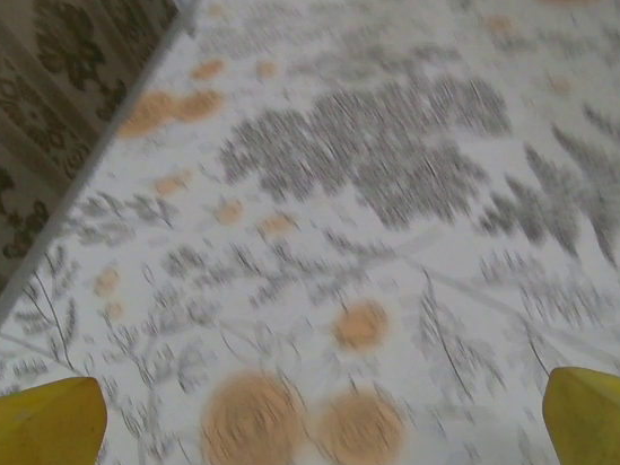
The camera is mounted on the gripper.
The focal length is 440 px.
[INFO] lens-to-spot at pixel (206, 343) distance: 18.6 centimetres.
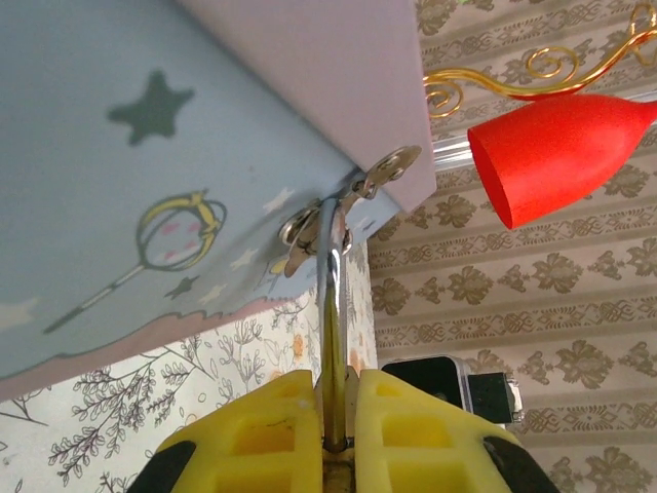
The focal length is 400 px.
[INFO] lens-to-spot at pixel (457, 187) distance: 74.2 centimetres.
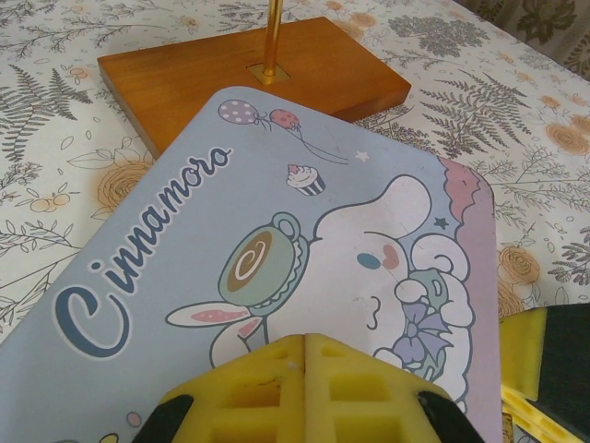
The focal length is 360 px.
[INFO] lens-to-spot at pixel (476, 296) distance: 12.2 centimetres.
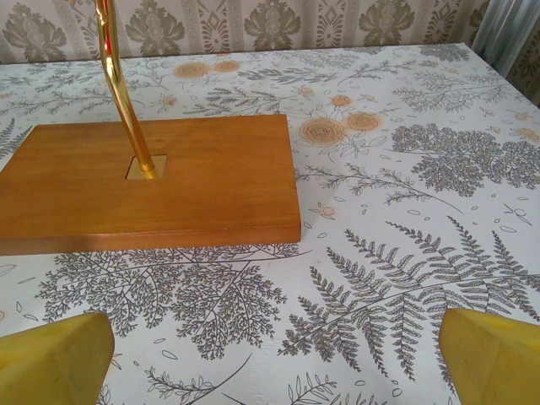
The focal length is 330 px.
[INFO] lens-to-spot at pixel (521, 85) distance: 40.8 centimetres.
